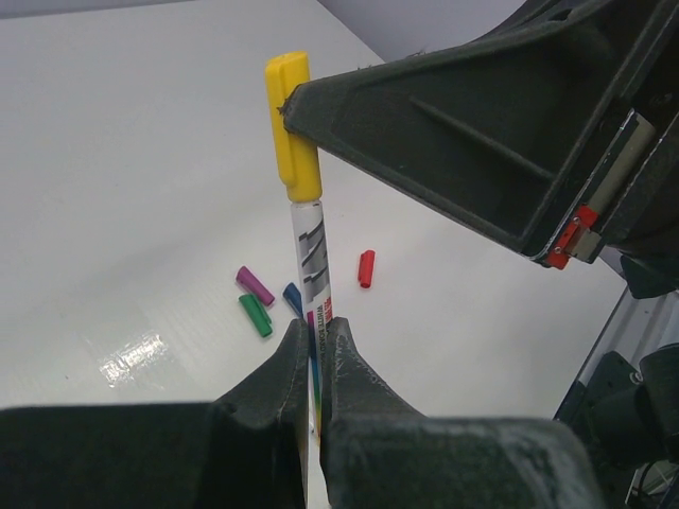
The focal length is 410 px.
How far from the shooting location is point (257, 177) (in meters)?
0.447

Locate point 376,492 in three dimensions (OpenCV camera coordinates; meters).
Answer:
(0.002, 0.018, 0.031)

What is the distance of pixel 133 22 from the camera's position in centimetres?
51.9

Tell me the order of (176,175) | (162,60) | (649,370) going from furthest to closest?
1. (162,60)
2. (176,175)
3. (649,370)

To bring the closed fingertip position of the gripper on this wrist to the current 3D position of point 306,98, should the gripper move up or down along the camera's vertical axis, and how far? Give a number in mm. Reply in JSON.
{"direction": "up", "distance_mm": 68}

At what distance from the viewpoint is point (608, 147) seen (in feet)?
0.372

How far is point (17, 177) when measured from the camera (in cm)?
35.6

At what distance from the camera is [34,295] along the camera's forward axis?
12.19 inches

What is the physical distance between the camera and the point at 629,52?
0.114 meters

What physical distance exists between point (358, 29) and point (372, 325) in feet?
1.905

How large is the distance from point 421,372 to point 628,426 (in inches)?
7.34

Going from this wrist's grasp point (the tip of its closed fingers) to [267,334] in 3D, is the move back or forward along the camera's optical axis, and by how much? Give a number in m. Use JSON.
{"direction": "forward", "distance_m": 0.205}

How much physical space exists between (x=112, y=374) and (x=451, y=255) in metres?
0.357

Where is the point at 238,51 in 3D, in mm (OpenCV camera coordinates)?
(-145, -281, 557)

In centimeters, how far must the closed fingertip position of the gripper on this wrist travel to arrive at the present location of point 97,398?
22.9

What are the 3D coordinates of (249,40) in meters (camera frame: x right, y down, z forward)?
(-0.135, -0.308, 0.580)

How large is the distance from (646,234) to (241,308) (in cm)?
29.6

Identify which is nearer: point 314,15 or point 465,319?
point 465,319

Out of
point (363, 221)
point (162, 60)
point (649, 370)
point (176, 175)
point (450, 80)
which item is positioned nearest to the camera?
point (450, 80)

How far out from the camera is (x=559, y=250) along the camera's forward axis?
12.1 cm

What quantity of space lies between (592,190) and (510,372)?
347mm

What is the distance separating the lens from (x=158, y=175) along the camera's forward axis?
0.406 m

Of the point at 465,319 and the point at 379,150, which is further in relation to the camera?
the point at 465,319

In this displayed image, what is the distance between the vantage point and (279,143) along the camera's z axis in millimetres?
119

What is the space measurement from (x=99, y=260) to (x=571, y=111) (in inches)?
13.89

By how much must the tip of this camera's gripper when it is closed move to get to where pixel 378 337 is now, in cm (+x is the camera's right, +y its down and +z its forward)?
(4.0, 5.0, 24.2)
